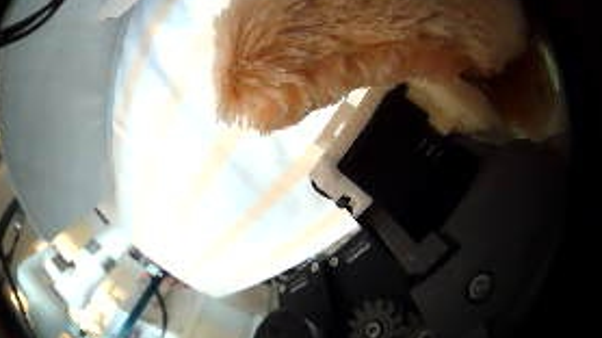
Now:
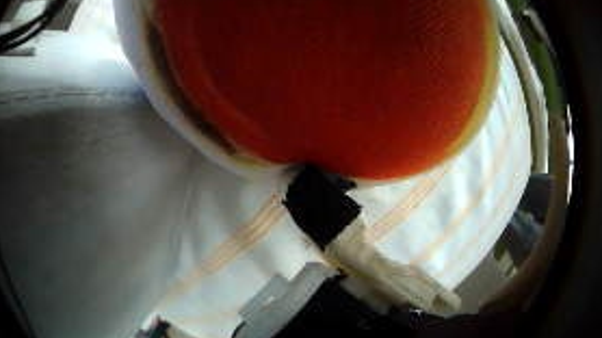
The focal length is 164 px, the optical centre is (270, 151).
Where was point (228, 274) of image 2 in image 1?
[138, 94]
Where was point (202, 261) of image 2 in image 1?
[125, 89]
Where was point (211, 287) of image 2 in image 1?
[131, 125]
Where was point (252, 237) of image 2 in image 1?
[148, 42]
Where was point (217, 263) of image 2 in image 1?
[132, 84]
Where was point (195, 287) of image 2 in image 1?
[124, 135]
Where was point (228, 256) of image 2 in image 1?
[137, 71]
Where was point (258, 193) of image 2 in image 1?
[152, 10]
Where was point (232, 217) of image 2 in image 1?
[140, 33]
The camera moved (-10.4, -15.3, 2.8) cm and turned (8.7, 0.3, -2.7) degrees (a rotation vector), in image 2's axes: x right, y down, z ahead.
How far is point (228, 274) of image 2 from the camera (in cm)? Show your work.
Same point in image 1: (138, 94)
Lens distortion: too large to triangulate
Depth: about 11.9 cm
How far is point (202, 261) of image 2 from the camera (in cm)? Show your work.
Same point in image 1: (125, 89)
Lens distortion: too large to triangulate
Depth: about 12.1 cm
